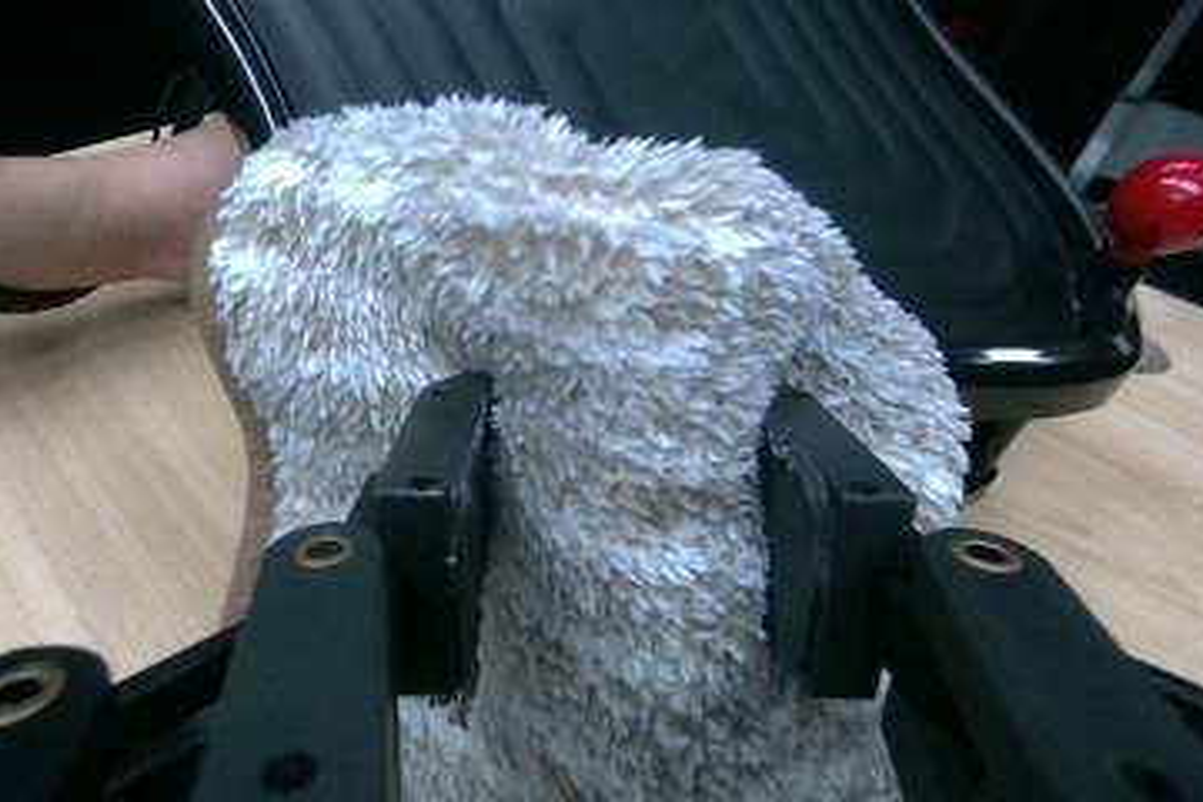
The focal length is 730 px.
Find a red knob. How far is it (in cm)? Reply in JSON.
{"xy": [1167, 202], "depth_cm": 18.2}
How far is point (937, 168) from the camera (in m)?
0.259
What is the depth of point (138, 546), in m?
0.271
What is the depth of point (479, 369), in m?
0.101
